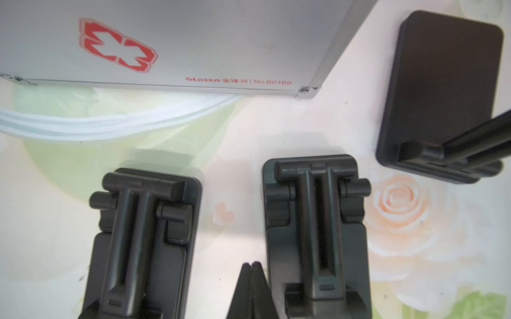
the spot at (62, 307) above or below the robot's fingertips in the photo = below
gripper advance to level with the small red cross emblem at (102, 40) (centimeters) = 4.1
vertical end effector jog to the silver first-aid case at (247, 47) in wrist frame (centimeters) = 9.8 up
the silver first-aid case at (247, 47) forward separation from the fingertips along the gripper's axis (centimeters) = 4.0
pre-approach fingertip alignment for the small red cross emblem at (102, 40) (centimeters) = 7.4 left, 10.0 up
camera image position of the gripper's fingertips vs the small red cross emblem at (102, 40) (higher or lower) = lower
